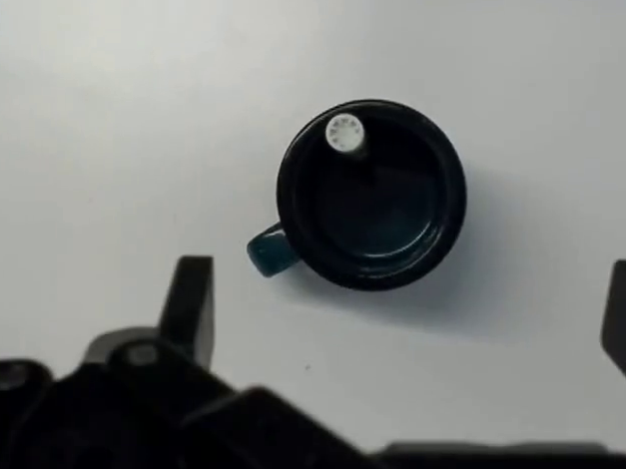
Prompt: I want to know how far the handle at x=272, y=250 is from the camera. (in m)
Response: 0.418

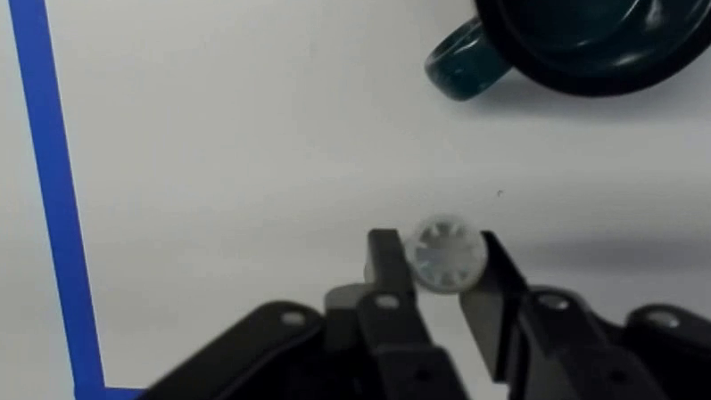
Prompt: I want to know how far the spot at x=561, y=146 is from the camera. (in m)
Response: 0.372

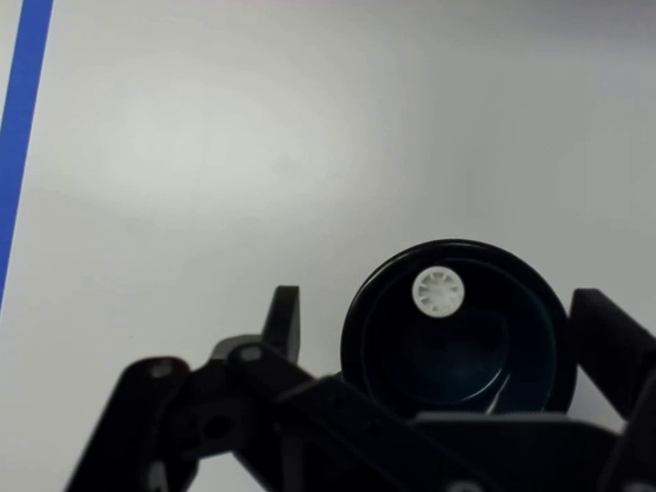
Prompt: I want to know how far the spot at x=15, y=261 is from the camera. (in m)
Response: 0.346

